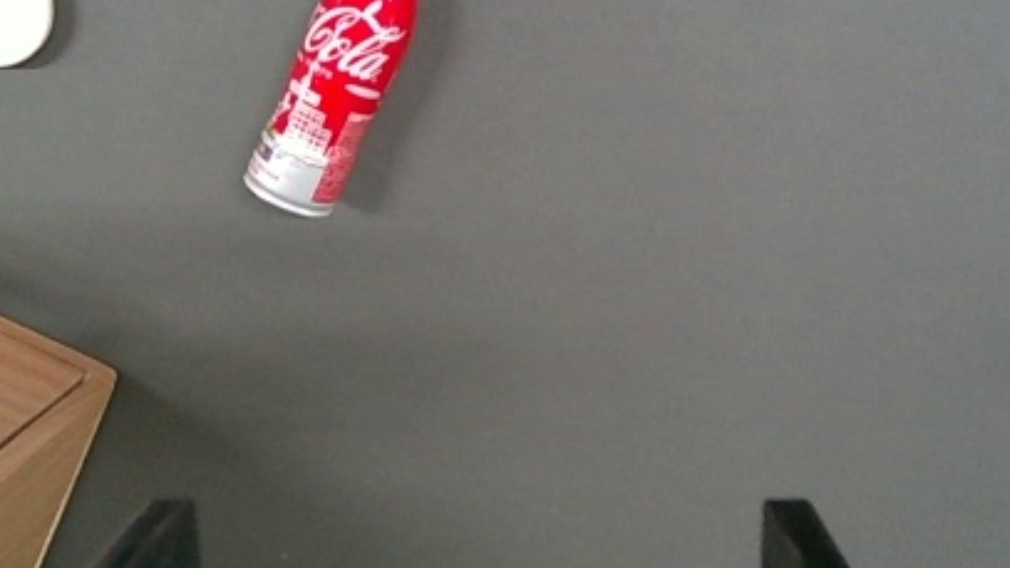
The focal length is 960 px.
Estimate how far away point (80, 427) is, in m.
0.566
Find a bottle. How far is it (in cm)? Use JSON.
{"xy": [361, 26], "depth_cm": 48.4}
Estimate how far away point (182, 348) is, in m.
0.589
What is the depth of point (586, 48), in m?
0.542
